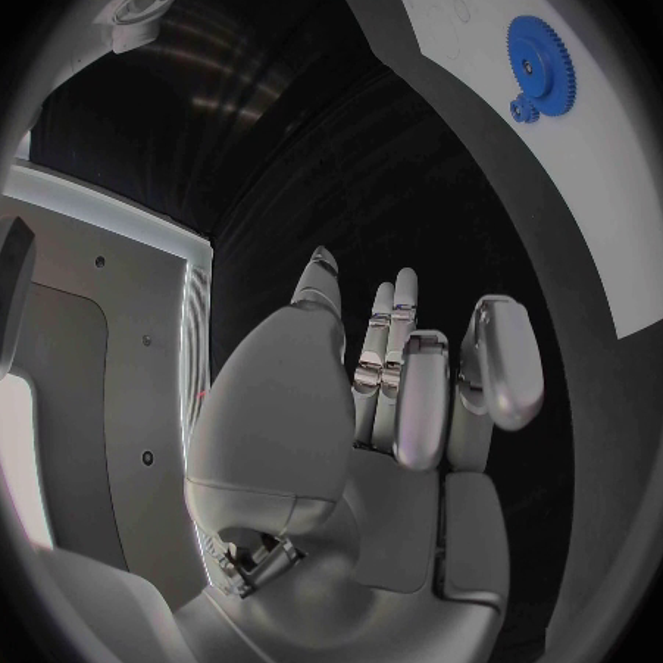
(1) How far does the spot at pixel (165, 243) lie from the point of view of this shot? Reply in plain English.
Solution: I'd say 1.142 m.
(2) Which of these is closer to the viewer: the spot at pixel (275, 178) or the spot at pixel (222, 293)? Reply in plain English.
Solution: That would be the spot at pixel (275, 178).
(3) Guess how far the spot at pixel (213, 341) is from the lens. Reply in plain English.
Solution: Depth: 1.210 m.
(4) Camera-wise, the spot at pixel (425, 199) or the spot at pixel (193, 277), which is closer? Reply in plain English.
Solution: Pretty sure it's the spot at pixel (425, 199).
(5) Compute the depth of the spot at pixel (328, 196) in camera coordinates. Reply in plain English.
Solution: Roughly 0.682 m.
